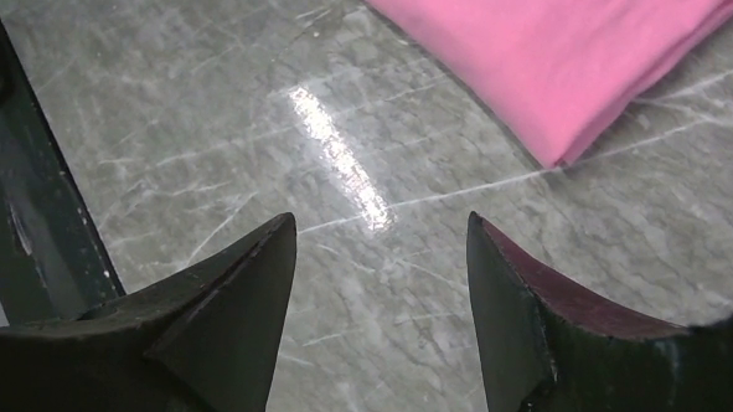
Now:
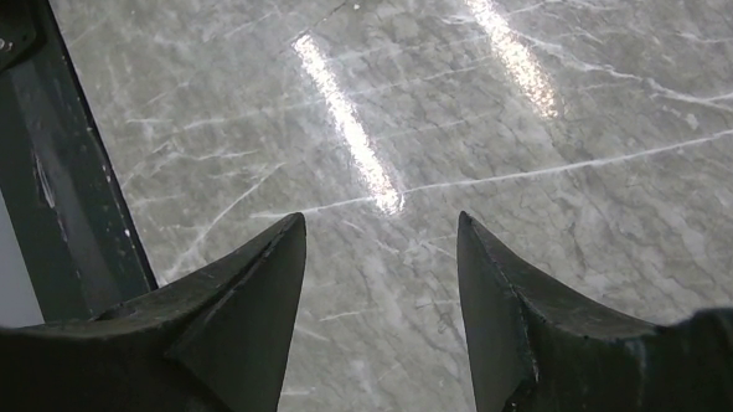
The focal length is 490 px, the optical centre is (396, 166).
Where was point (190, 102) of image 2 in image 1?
[160, 139]
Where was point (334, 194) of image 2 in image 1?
[307, 219]
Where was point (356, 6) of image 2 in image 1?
[316, 34]
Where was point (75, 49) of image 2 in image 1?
[43, 94]
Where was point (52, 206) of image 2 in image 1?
[29, 254]
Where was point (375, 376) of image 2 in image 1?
[361, 397]
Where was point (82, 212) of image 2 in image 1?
[60, 257]
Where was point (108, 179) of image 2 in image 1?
[84, 221]
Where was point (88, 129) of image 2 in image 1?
[61, 173]
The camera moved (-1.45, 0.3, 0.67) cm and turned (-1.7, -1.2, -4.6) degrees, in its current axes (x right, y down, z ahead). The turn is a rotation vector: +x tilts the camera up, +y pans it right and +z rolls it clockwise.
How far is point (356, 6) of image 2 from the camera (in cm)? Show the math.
Match in image 1: (316, 34)
Lens distortion: small
With the camera's turn undone = (316, 34) rotated by (1.7, 1.2, 4.6) degrees = (337, 13)
Disparity in x = 337 - 356 = -19 px
Pixels from centre = 337 - 396 = -59 px
Depth = (focal length · move right - pixels from centre · move ahead) / disparity = (490 · (-1.45) - (-59) · 0.67) / (-19) = (-710.5 - (-39.53)) / (-19) = -670.97 / (-19) = 35.3 cm
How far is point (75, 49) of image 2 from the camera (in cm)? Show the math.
Match in image 1: (43, 94)
Lens distortion: small
With the camera's turn undone = (43, 94) rotated by (1.7, 1.2, 4.6) degrees = (64, 53)
Disparity in x = 64 - 75 = -11 px
Pixels from centre = 64 - 396 = -332 px
Depth = (focal length · move right - pixels from centre · move ahead) / disparity = (490 · (-1.45) - (-332) · 0.67) / (-11) = (-710.5 - (-222.44)) / (-11) = -488.06 / (-11) = 44.4 cm
